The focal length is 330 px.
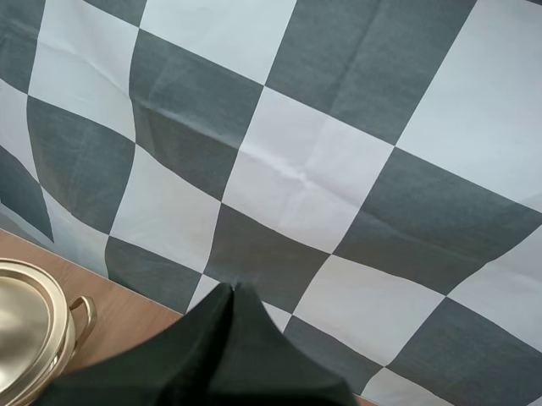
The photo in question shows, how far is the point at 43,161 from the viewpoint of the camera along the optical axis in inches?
19.70

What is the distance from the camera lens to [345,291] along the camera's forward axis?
1.493ft

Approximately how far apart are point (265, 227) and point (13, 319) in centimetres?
31.3

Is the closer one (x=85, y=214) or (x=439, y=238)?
(x=439, y=238)

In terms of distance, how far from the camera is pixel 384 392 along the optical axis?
0.515m

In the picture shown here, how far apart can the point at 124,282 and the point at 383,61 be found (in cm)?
49.7

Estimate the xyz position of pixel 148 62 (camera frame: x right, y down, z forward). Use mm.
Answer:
(-146, -170, 383)

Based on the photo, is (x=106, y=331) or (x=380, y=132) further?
(x=106, y=331)

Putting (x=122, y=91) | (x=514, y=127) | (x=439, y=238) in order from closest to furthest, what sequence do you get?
(x=514, y=127)
(x=439, y=238)
(x=122, y=91)

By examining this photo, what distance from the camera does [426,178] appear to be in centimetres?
33.9

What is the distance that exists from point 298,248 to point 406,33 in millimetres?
269

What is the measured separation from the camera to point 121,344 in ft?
1.531

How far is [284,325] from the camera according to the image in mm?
523

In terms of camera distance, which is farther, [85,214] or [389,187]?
[85,214]

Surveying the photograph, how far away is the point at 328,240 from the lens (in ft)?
1.336

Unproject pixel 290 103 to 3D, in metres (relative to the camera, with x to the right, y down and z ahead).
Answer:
(0.019, -0.113, 0.361)

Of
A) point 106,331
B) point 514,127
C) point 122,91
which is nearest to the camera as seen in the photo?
point 514,127

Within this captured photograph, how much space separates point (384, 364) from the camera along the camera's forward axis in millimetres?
488

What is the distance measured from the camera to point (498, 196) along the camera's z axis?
0.320m

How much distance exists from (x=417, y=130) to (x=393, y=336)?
0.292 meters

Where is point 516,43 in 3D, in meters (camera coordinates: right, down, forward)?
(0.218, -0.147, 0.292)

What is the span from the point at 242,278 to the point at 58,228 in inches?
14.06

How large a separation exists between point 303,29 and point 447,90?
15.5 cm
